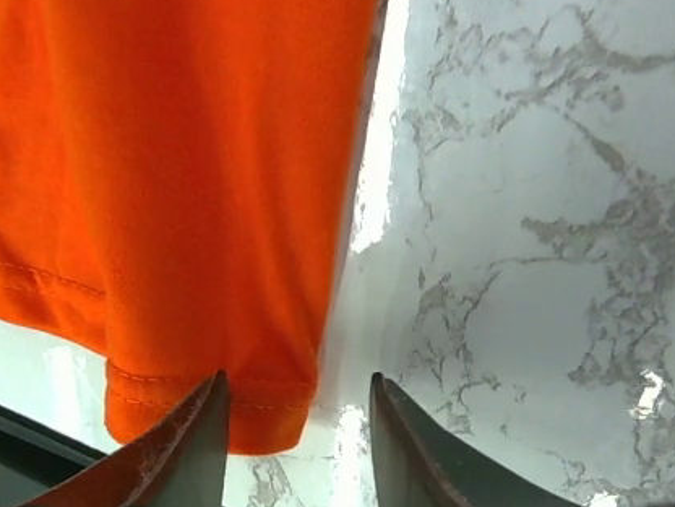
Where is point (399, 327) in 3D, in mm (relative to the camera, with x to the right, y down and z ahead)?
(15, 17, 149)

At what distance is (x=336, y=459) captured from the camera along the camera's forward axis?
6.74 inches

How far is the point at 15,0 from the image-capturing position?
0.159 m

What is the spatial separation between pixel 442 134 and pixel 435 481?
0.073m

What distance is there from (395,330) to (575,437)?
4.6cm

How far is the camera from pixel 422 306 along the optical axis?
145 mm

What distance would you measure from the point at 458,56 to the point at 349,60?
2.1cm

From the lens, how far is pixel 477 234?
0.442 feet

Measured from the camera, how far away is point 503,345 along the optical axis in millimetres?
140

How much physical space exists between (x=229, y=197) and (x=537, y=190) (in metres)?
0.066

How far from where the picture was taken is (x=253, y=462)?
18.5cm

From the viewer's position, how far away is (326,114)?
133mm

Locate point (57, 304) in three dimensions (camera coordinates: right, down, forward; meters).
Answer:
(-0.084, 0.015, 0.185)

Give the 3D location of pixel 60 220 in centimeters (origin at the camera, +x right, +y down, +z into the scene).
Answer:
(-7.8, -0.9, 17.6)

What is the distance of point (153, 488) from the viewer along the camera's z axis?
0.080m

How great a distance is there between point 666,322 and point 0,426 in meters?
0.234

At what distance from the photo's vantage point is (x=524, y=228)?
13.0 centimetres

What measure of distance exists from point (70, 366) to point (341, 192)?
124 mm

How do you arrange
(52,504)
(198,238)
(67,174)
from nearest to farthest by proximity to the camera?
(52,504), (198,238), (67,174)

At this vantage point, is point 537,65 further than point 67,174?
No

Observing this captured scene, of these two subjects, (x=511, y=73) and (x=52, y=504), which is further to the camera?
(x=511, y=73)

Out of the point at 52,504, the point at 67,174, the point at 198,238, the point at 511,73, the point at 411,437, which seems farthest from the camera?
the point at 67,174

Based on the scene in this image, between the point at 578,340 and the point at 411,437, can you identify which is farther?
the point at 578,340
